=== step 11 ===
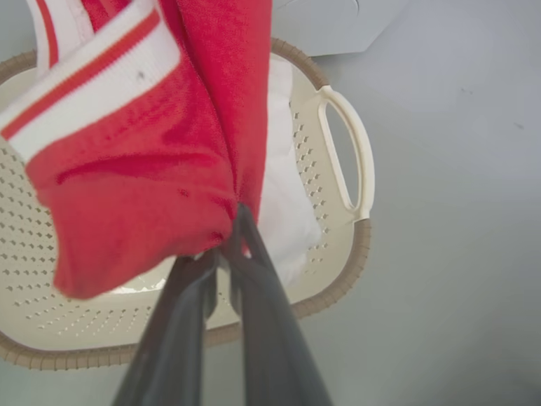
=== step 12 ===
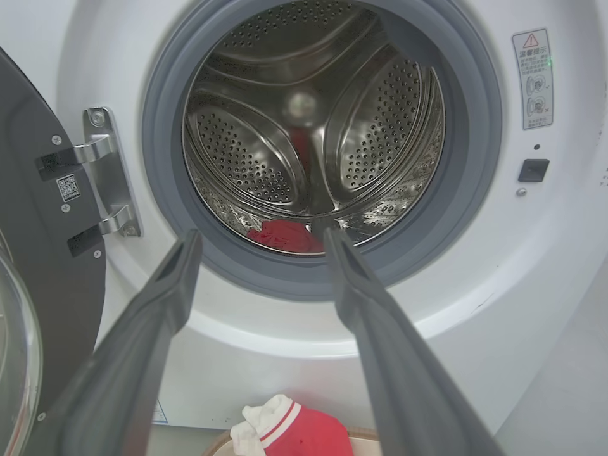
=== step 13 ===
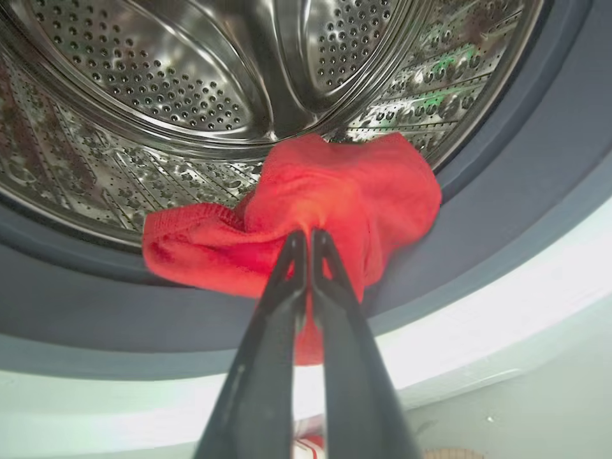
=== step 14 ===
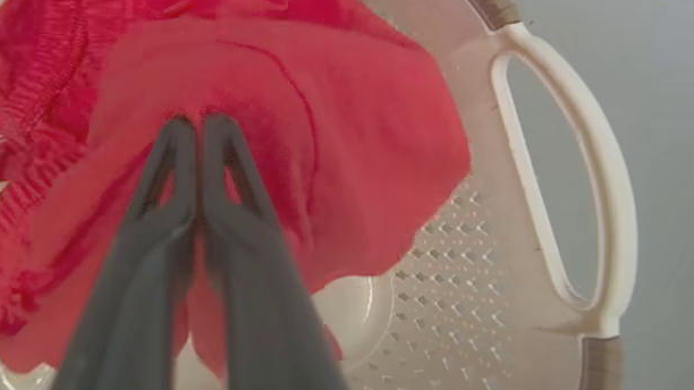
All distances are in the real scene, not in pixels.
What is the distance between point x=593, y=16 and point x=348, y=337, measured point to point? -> Roughly 0.282 m.
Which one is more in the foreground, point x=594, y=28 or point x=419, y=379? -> Point x=419, y=379.
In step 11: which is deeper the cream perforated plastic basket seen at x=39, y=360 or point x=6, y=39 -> Point x=6, y=39.
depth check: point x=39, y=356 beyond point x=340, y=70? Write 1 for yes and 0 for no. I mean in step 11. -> 0
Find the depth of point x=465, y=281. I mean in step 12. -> Roughly 0.379 m.
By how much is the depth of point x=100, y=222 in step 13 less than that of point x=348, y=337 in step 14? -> 0.160 m.
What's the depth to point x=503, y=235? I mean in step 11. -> Roughly 0.488 m.
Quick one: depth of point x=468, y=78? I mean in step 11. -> Roughly 0.546 m.
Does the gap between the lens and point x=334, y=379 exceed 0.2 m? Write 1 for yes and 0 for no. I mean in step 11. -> 1
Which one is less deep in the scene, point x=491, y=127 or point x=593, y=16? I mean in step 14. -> Point x=491, y=127.
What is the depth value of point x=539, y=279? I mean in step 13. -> Roughly 0.192 m.
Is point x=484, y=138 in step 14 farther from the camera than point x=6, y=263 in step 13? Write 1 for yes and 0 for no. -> 1
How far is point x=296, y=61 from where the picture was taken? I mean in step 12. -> Roughly 0.619 m.
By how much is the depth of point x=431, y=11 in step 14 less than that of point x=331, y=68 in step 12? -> 0.397 m.
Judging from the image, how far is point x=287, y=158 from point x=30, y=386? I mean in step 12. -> Roughly 0.625 m.
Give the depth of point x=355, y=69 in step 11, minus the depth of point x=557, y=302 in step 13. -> 0.288 m.
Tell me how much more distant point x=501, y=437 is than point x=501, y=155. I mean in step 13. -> Roughly 0.226 m.
